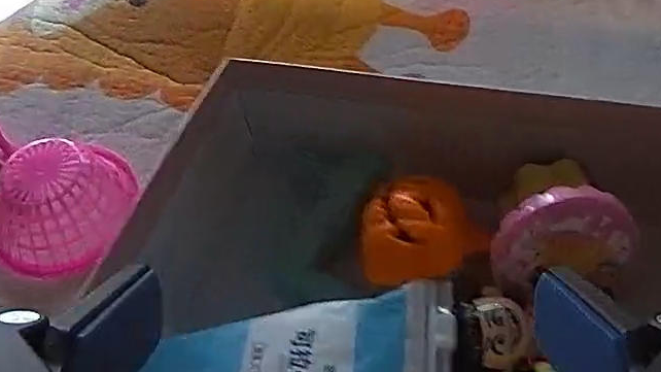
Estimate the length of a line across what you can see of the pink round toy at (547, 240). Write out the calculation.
Real size: about 5.2 cm
Edge pixels: (490, 260), (630, 213)
Apparent size = sqrt((630 - 490)^2 + (260 - 213)^2) = 148 px
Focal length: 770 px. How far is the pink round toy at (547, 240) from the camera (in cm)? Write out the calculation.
Distance = focal length * real size / apparent size = 770 * 5.2 / 148 = 27.1 cm
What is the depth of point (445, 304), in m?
0.250
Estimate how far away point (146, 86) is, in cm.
41.4
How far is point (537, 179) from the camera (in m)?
0.282
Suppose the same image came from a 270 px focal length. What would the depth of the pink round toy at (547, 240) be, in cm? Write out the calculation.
Distance = focal length * real size / apparent size = 270 * 5.2 / 148 = 9.5 cm
